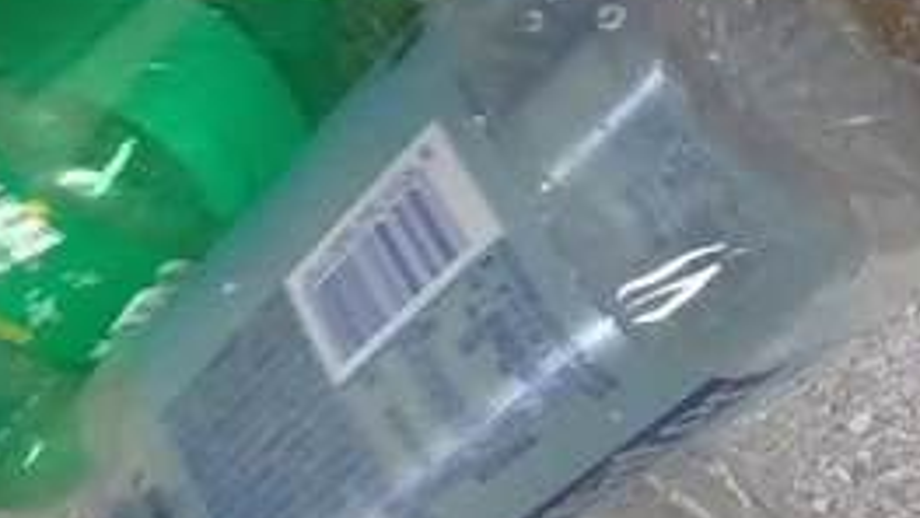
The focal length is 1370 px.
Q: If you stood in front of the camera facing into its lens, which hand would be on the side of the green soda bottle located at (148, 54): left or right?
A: right
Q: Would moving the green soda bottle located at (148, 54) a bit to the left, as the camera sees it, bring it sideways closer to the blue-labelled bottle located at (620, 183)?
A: no
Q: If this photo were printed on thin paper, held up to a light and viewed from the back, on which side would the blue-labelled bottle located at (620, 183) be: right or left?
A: left
